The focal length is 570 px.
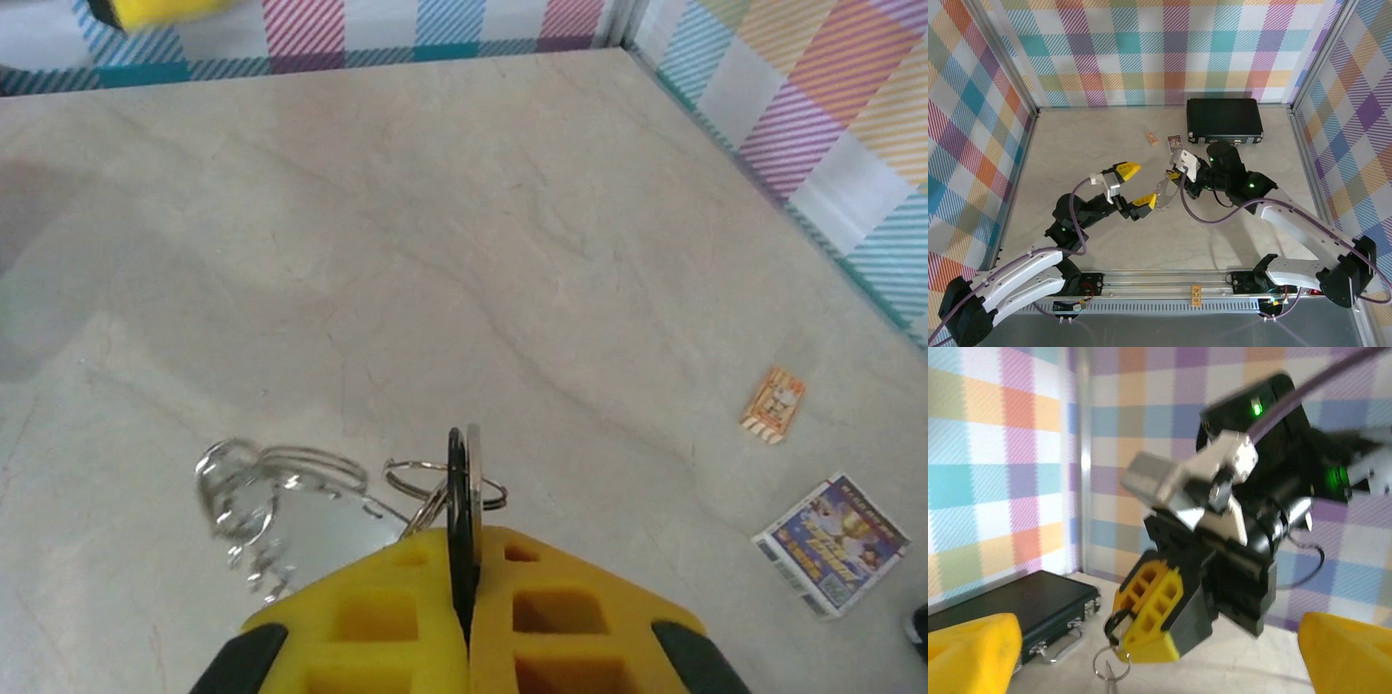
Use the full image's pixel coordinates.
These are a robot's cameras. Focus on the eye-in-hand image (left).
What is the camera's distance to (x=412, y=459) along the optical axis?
14.71 inches

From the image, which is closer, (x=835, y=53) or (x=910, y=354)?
(x=910, y=354)

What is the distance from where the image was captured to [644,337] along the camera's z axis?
461 millimetres

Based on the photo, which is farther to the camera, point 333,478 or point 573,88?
point 573,88

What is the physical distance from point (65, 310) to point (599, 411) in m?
0.388

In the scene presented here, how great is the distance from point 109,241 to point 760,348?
1.740 ft

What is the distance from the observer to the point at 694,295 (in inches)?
19.54

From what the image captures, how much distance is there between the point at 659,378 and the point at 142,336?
0.380 meters

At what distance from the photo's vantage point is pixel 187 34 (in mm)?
587

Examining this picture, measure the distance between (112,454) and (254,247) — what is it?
191 mm

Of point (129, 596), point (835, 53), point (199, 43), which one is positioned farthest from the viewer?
point (199, 43)

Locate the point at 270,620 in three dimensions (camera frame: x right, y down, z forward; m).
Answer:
(-0.021, 0.031, 0.065)

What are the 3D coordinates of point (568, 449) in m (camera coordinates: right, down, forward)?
(0.077, 0.069, 0.394)

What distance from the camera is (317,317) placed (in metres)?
0.427

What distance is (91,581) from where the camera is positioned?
0.306 meters

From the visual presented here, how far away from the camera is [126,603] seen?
0.993 ft

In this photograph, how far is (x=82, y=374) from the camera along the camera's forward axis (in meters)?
0.374
